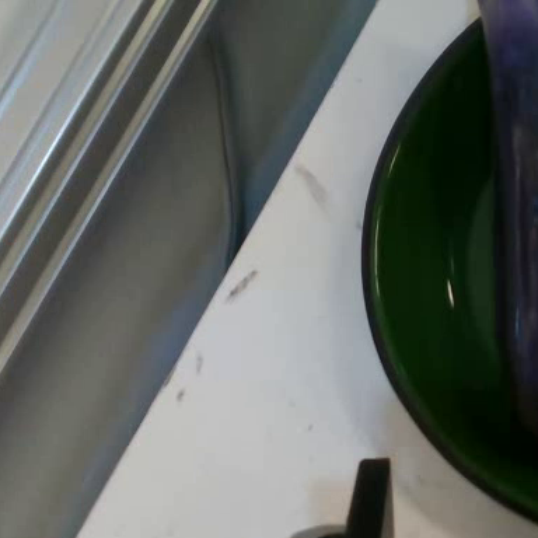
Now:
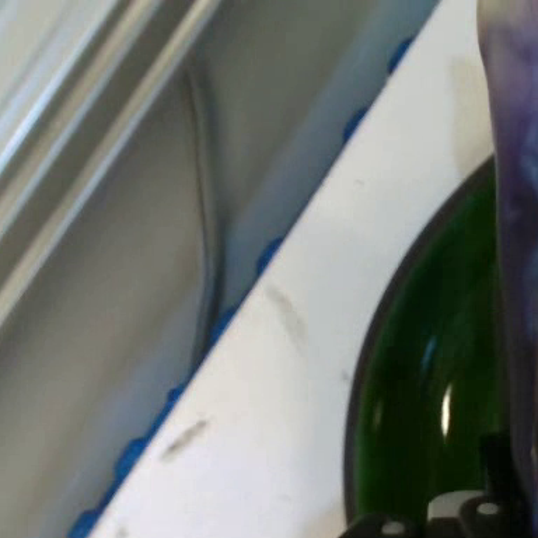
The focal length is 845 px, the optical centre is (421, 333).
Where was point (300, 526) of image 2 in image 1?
[333, 336]
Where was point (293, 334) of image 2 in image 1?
[316, 199]
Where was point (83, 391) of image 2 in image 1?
[137, 324]
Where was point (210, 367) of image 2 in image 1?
[256, 231]
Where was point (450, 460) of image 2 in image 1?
[439, 270]
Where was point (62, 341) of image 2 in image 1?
[119, 276]
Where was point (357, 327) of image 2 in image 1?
[365, 189]
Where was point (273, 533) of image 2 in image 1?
[314, 343]
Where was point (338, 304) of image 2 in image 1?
[349, 174]
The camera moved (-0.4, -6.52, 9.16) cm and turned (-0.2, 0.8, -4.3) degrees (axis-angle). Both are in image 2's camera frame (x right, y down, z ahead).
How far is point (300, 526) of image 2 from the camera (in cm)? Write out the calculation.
In image 1: (333, 336)
Lens distortion: small
Corrected for the turn = (333, 336) rotated by (0.2, -0.8, 4.3) degrees = (321, 326)
Parallax in y = 326 - 526 = -200 px
Pixels from centre = 326 - 333 = -7 px
Depth = (focal length * move down - pixels from centre * move ahead) / parallax = (845 * (-6.52) - (-7) * 9.16) / (-200) = (-5509.4 - (-64.12)) / (-200) = -5445.28 / (-200) = 27.2 cm
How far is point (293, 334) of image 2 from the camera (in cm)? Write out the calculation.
In image 1: (316, 199)
Lens distortion: small
Corrected for the turn = (316, 199) rotated by (0.2, -0.8, 4.3) degrees = (314, 188)
Parallax in y = 188 - 334 = -146 px
Pixels from centre = 188 - 333 = -145 px
Depth = (focal length * move down - pixels from centre * move ahead) / parallax = (845 * (-6.52) - (-145) * 9.16) / (-146) = (-5509.4 - (-1328.2)) / (-146) = -4181.2 / (-146) = 28.6 cm
